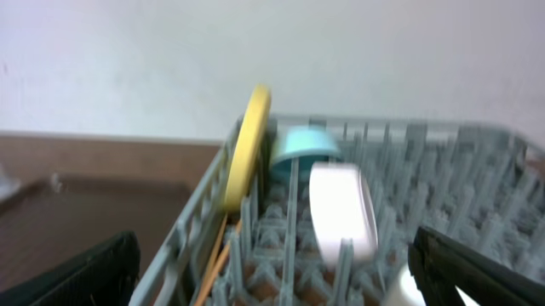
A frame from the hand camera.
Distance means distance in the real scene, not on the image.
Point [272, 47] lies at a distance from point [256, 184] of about 317mm.
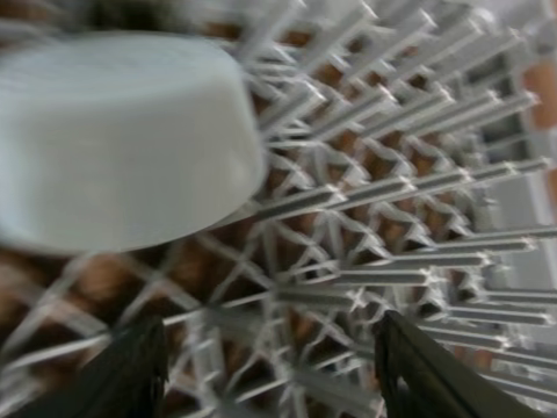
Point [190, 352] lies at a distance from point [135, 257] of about 65mm.
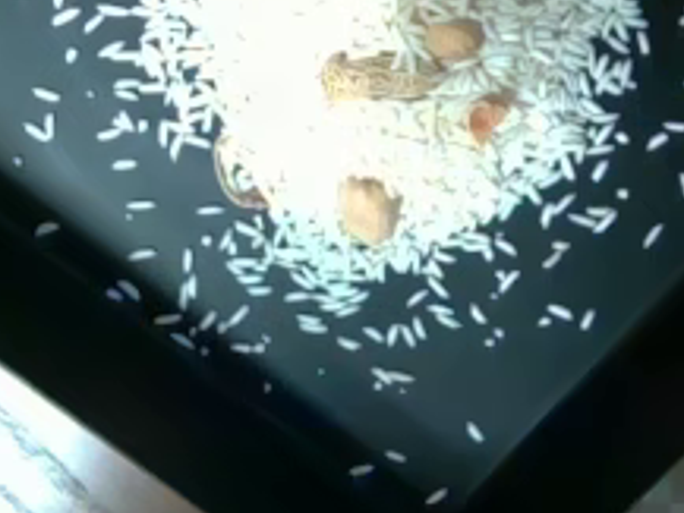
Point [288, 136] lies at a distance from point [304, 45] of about 22mm.
